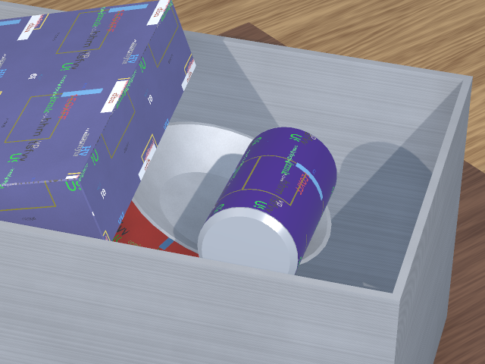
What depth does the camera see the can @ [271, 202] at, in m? 1.17 m.
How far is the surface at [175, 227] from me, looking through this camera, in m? 1.26 m.
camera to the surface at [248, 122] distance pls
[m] 1.37 m.
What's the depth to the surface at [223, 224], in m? 1.17 m.
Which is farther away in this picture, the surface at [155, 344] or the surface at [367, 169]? The surface at [367, 169].
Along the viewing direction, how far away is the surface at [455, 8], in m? 3.43 m.
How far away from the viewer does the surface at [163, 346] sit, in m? 1.17 m.
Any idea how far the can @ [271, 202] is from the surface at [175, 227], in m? 0.11 m.
